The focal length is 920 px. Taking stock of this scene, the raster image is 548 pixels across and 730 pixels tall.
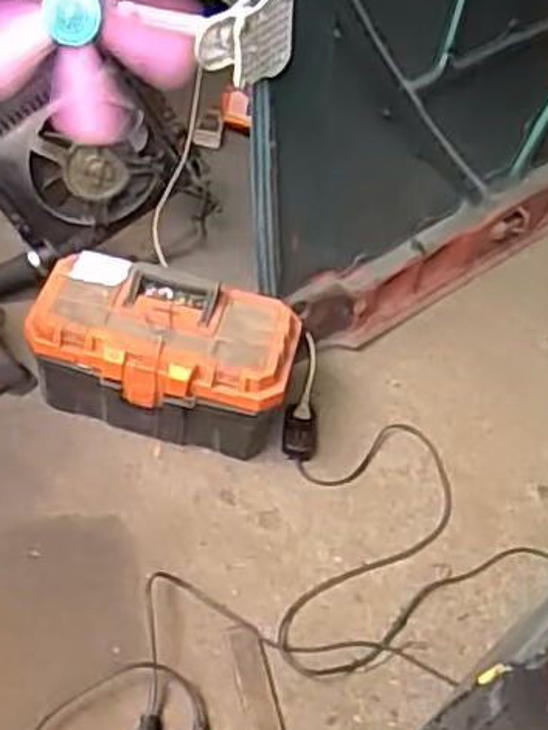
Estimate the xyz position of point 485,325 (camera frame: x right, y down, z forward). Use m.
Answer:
(0.400, -0.074, 1.805)

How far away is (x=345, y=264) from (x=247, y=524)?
54.6cm

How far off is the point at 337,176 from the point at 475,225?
36.6 cm

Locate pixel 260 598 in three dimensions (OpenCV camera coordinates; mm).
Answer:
(-22, 339, 1324)

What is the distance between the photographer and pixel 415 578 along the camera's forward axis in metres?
1.381

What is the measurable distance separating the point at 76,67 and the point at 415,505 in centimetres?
84.0

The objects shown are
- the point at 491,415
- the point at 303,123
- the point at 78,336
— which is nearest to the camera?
the point at 78,336

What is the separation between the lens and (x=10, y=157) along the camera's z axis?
1437mm

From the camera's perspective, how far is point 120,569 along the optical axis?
51.53 inches

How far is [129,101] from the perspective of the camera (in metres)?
1.409

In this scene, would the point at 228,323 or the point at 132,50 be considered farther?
the point at 228,323

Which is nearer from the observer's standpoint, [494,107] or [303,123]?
[303,123]

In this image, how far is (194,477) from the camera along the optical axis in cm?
144.2

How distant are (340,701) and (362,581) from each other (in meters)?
0.194

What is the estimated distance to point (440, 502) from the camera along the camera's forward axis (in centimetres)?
149.3

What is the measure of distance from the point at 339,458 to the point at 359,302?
301 millimetres

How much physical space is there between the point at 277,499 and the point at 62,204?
595mm

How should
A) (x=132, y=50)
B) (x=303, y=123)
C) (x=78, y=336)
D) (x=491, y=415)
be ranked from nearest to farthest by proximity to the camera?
(x=132, y=50)
(x=78, y=336)
(x=303, y=123)
(x=491, y=415)

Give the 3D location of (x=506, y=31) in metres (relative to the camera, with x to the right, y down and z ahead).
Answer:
(0.408, -0.588, 1.691)

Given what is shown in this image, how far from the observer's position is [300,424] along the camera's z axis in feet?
4.957

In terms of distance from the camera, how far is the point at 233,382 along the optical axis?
1.333m

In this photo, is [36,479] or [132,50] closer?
[132,50]

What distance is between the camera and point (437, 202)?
1.752 meters
